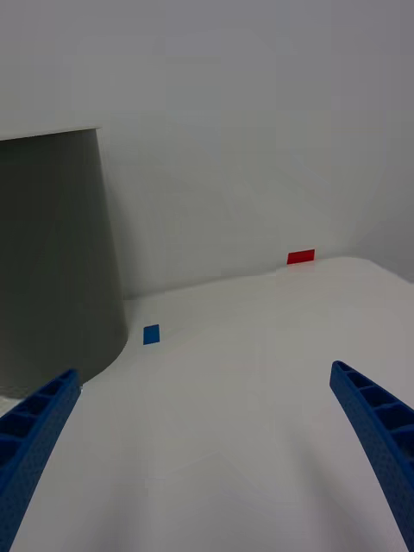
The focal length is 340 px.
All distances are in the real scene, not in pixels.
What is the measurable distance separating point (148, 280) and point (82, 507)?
11.97 inches

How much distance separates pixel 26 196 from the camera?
0.805 feet

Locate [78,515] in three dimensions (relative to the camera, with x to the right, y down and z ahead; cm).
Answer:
(-8.4, 15.6, 21.9)

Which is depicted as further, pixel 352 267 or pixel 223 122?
pixel 352 267

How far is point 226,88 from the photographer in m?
0.40

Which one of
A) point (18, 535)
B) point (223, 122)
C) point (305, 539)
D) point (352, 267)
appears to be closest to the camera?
point (305, 539)

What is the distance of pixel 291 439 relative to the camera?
25.0cm

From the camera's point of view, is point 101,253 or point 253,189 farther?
point 253,189

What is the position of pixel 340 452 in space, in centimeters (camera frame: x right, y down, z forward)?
(9.5, 12.4, 23.6)

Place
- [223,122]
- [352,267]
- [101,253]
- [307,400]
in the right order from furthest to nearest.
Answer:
1. [352,267]
2. [223,122]
3. [101,253]
4. [307,400]

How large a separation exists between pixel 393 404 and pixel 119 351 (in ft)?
0.99

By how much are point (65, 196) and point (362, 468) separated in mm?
293

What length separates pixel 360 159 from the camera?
18.41 inches

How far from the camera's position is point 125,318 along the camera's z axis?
1.308 ft

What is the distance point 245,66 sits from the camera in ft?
1.27

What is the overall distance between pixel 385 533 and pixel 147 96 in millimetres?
433

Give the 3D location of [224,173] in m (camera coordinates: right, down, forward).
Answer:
(0.025, -0.134, 0.440)

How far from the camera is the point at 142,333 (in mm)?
405

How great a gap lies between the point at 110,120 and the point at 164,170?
83 millimetres

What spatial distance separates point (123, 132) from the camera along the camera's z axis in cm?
39.4

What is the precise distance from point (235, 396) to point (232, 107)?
0.33m

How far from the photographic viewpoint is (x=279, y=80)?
0.40m
